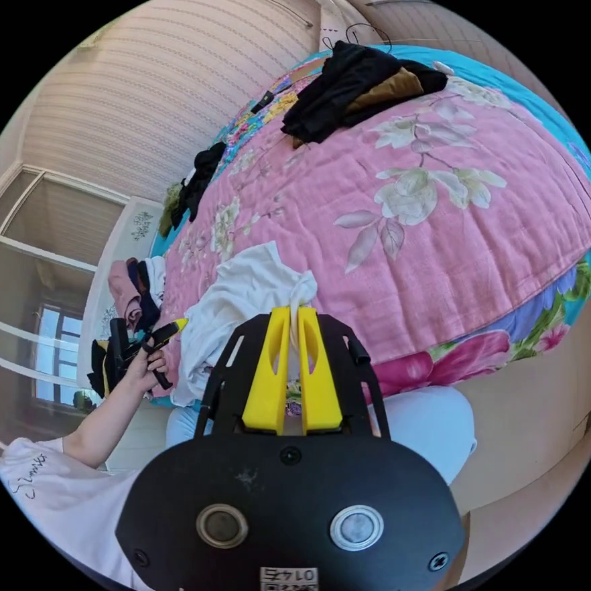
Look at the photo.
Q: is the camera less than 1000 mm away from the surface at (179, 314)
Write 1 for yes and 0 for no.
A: 1
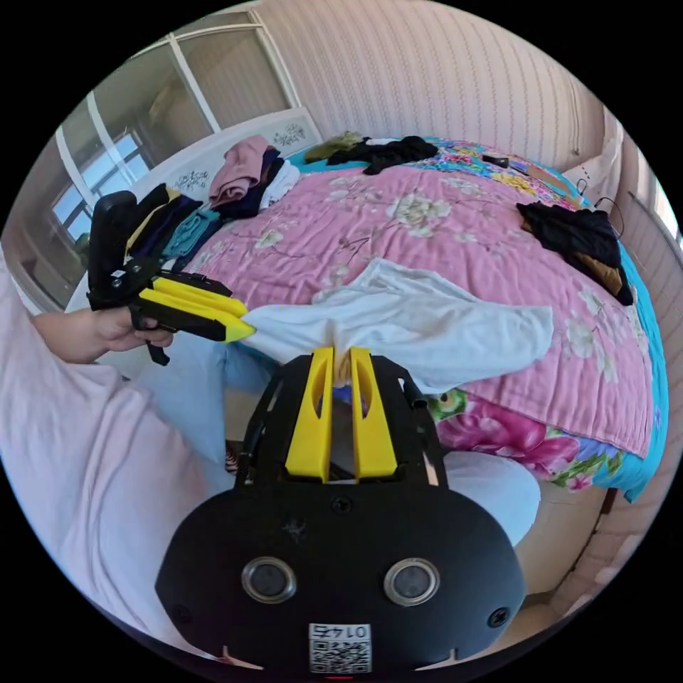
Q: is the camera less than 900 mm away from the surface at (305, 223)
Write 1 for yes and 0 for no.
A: 1
